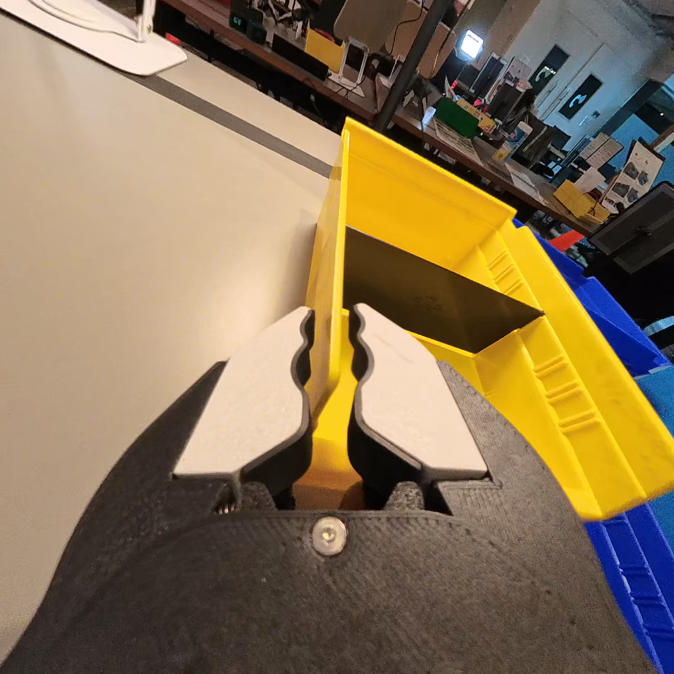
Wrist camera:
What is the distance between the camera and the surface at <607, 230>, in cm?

about 138.3 centimeters

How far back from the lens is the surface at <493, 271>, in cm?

about 32.5 centimeters

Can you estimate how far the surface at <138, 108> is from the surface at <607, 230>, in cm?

about 183.6 centimeters

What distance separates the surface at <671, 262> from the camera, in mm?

about 1311 millimeters

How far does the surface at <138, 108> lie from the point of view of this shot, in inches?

about 12.4 inches

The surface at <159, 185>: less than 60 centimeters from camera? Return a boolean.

true

